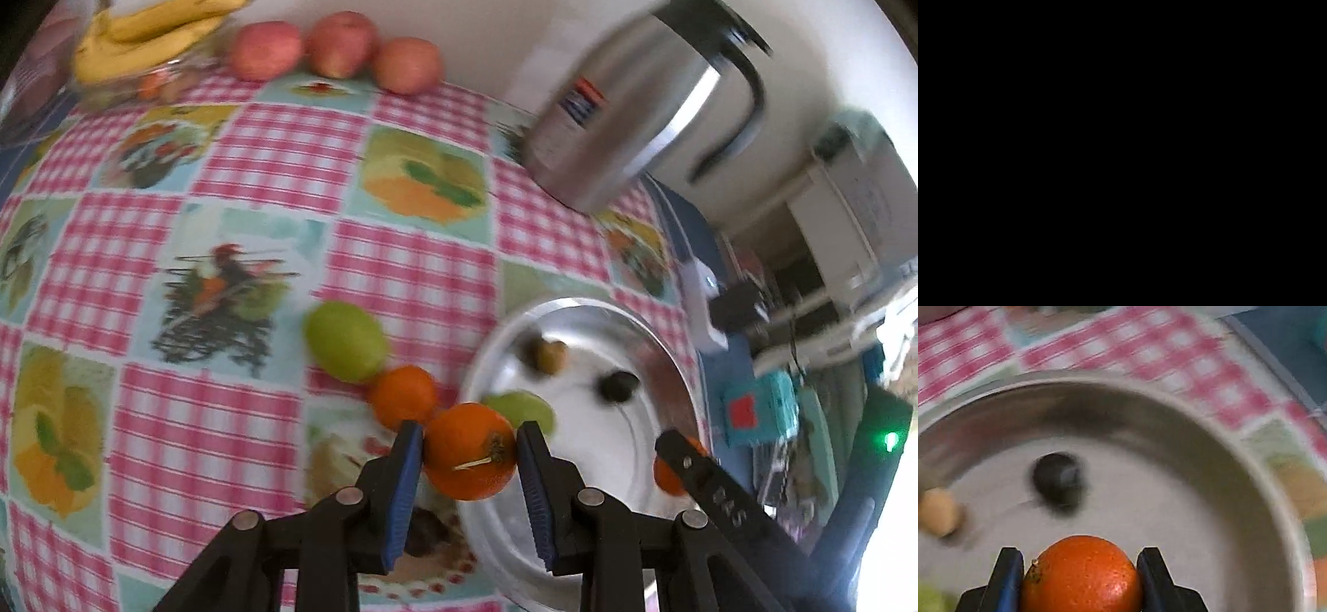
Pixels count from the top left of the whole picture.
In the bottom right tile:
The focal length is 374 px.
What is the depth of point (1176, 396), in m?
0.182
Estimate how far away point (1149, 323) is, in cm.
24.8
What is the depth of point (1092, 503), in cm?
19.9
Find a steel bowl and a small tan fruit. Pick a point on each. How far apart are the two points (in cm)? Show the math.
Steel bowl: pixel (1209, 501), depth ≈ 18.0 cm
Small tan fruit: pixel (939, 512), depth ≈ 18.9 cm
Difference across the image ≈ 14.1 cm
Depth difference = 18.9 − 18.0 = 0.9 cm
Straight-line distance = √(difference across the image² + depth difference²) = √(14.1² + 0.9²) = 14.1 cm
